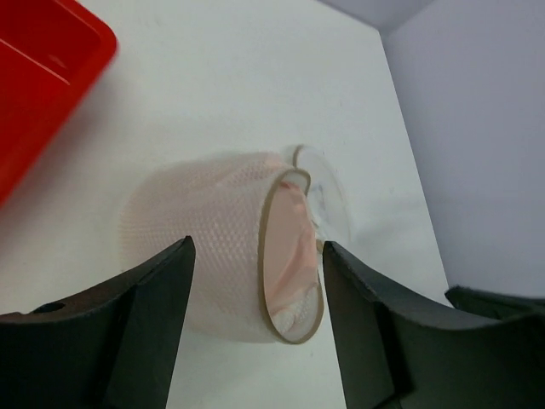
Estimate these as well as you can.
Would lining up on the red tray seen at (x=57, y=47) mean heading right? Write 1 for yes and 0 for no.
0

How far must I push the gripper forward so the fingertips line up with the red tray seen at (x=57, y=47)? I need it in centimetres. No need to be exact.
Ignoring sideways offset, the red tray seen at (x=57, y=47) is ahead of the fingertips along the gripper's axis by 19 cm.

